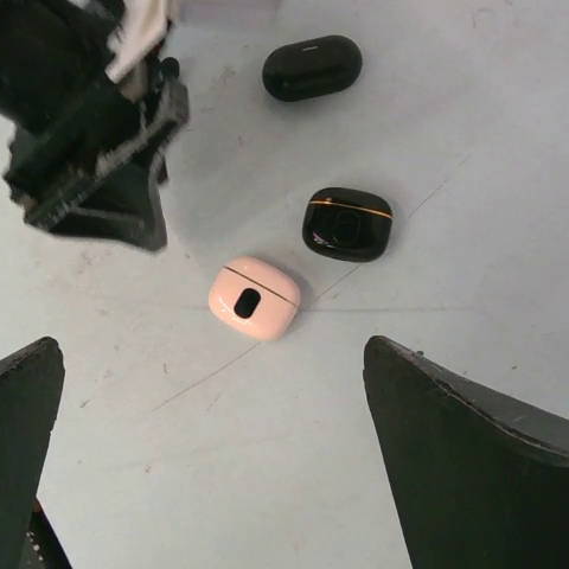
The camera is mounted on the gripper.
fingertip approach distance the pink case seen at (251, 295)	11.0 cm
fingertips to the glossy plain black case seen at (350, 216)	19.2 cm
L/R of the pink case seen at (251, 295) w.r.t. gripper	Right
